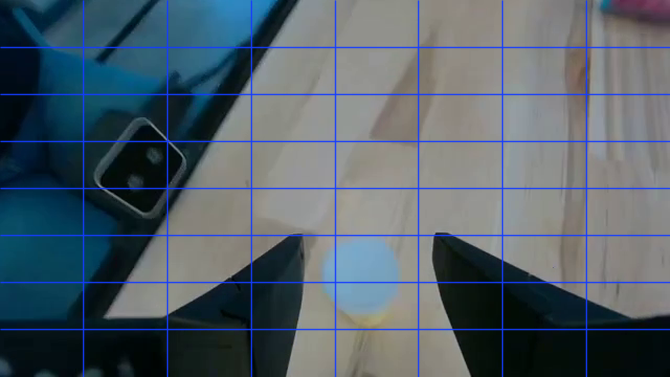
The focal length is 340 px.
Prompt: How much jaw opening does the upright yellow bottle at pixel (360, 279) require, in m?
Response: 0.026 meters.

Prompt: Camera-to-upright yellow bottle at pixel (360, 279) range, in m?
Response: 0.113 meters.

